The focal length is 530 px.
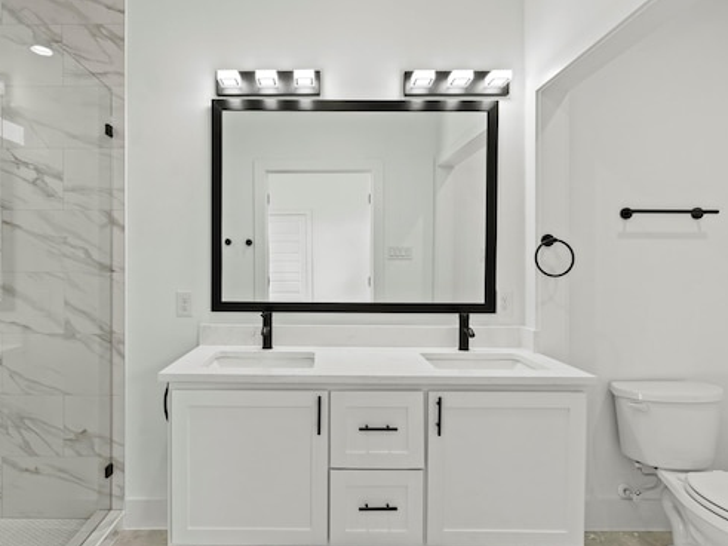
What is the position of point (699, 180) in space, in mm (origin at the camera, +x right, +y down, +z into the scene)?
(1489, -416, 2484)

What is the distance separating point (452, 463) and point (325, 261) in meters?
1.01

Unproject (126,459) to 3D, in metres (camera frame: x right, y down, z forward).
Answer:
(-1.10, 0.86, 2.37)

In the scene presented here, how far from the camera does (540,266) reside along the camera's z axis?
241 centimetres

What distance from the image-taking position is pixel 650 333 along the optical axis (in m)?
2.51

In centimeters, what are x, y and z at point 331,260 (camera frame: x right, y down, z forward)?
(-15, -6, 242)

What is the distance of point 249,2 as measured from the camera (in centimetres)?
238

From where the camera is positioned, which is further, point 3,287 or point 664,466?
point 664,466

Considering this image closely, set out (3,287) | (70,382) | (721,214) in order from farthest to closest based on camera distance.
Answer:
(721,214), (70,382), (3,287)

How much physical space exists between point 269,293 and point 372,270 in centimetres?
49

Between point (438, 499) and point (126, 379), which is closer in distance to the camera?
point (438, 499)

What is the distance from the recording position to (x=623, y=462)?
2.49 meters

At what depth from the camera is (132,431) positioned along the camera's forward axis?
2371mm

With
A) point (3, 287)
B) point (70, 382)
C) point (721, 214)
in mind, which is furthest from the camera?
point (721, 214)

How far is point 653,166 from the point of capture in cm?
248

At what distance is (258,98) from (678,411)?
223cm

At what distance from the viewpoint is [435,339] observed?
247 centimetres

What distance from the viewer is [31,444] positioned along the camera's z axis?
72.7 inches

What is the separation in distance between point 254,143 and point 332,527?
1.63 m

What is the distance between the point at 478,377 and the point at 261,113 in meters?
1.49

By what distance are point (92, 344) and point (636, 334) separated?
2.44 m

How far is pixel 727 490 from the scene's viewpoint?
1.95 metres

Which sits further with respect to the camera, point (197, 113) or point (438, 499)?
point (197, 113)
